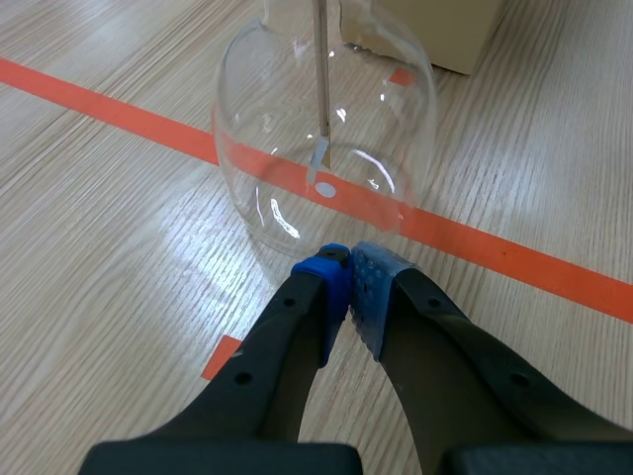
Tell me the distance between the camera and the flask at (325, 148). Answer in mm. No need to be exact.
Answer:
227
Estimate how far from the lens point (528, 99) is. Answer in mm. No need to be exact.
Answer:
247
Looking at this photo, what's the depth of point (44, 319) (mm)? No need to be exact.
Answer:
177
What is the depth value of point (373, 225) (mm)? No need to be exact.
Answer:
197
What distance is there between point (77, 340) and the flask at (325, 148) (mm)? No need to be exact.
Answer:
159
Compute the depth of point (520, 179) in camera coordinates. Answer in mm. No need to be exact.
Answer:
213
